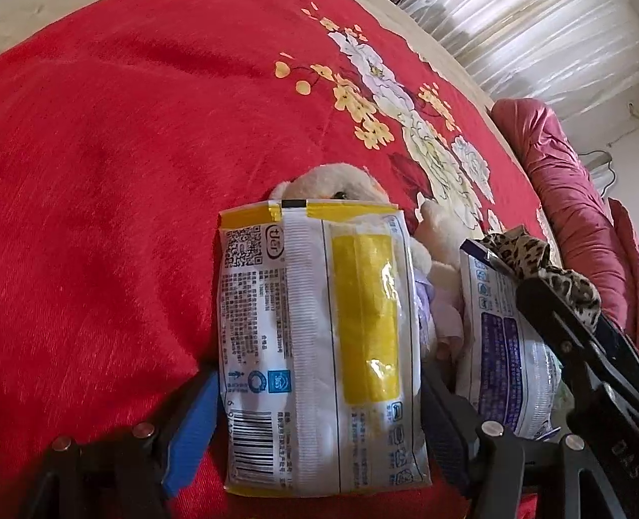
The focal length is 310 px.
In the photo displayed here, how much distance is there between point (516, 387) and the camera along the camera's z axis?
0.107 m

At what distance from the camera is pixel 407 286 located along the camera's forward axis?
10.1cm

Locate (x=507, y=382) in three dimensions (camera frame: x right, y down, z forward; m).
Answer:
(0.083, 0.052, 0.109)

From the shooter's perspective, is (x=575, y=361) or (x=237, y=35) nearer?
(x=575, y=361)

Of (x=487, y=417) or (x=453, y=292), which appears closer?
(x=487, y=417)

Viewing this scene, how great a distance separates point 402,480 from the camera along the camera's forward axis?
0.082 metres

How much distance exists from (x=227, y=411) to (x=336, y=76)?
270mm

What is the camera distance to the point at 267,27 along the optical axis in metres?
0.211

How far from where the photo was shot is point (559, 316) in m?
0.104

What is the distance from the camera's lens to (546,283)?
111 mm

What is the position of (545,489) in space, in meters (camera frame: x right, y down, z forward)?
(0.064, 0.062, 0.050)

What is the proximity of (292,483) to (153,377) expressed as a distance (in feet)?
0.184

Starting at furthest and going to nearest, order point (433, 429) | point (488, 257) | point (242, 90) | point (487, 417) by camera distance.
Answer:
point (242, 90) → point (488, 257) → point (487, 417) → point (433, 429)

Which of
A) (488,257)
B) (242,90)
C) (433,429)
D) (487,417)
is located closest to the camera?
(433,429)

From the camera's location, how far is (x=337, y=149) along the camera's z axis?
7.40 inches

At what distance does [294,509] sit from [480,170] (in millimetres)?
501

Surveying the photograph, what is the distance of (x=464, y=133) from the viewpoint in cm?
45.8

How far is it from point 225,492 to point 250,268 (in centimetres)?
8.0

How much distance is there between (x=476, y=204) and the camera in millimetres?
325

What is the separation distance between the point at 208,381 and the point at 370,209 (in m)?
0.082

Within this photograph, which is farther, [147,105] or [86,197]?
[147,105]

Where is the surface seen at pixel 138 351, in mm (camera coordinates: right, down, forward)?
(-56, 27, 80)
